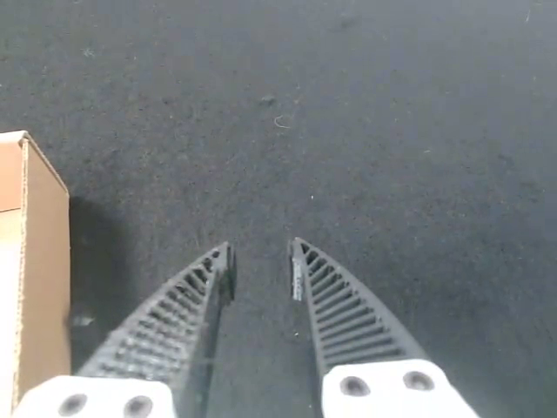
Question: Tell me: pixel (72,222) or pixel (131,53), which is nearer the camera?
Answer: Pixel (72,222), it seems.

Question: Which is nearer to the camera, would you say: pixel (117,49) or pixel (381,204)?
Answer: Pretty sure it's pixel (381,204).

